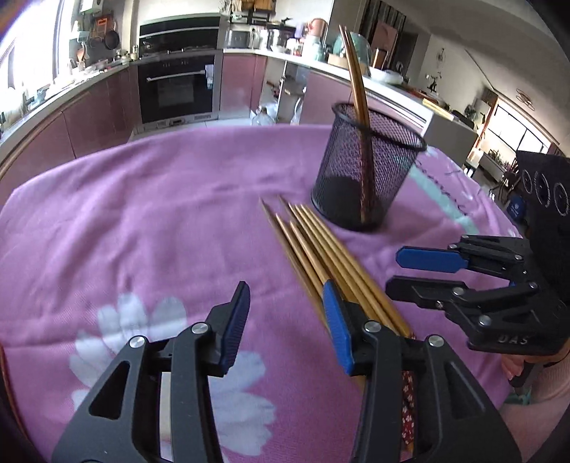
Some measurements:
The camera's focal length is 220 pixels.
In camera coordinates, pixel <239, 154> has a depth of 255 mm.
Pixel <241, 215> lies at roughly 191 mm from the camera.
The estimated depth of pixel <467, 306> from the camera is 84 mm.
From the look of it, pixel <281, 258> is 169 mm from the camera.
The estimated distance from pixel <182, 272> to pixel <467, 306> is 185 mm.
The depth gap between pixel <439, 232> and the farther pixel <116, 126> is 919 mm.
Relative to the camera, pixel <182, 272> sits at a depth of 143 mm.
The straight-line distance between pixel <281, 258> and pixel <116, 126> is 1802 mm.
